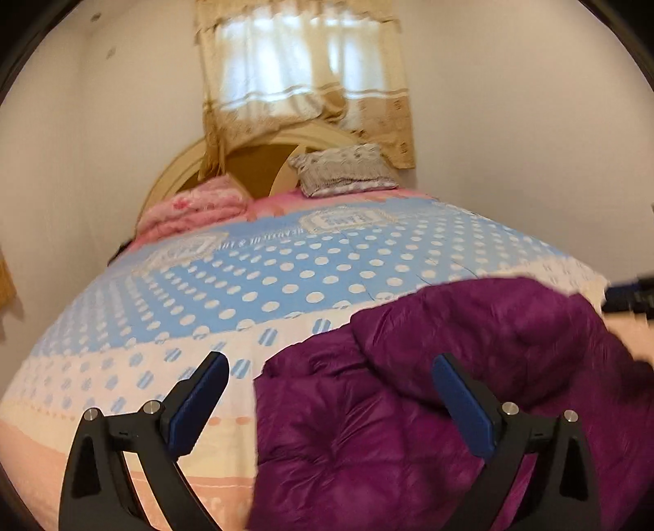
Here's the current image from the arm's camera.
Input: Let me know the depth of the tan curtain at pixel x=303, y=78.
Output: approx. 1.201 m
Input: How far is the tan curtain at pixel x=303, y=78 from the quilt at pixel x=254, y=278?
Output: approx. 1.457 m
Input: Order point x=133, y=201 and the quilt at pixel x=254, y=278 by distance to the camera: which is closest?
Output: the quilt at pixel x=254, y=278
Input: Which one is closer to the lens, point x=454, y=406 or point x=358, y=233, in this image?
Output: point x=454, y=406
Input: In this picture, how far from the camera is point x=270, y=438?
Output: approx. 0.170 m
